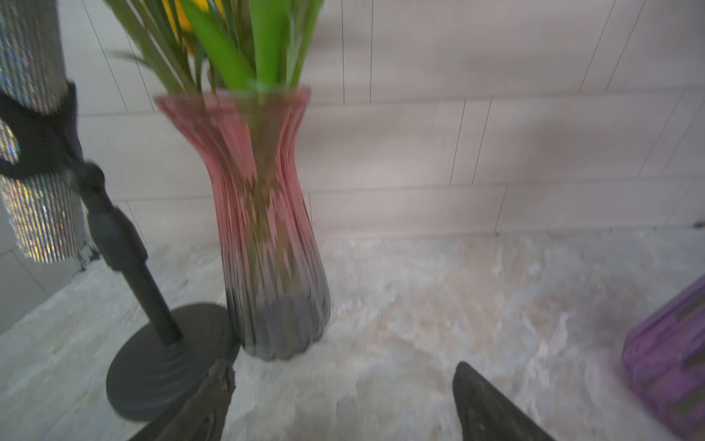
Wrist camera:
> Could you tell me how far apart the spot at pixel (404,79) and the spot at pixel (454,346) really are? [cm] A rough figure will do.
31 centimetres
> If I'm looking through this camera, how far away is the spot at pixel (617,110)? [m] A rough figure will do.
0.35 metres
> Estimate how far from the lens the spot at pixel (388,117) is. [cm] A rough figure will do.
35 centimetres
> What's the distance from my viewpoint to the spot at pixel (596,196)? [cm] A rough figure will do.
41 centimetres
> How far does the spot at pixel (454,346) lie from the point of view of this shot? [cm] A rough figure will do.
23 centimetres
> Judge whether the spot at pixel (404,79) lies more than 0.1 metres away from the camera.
yes
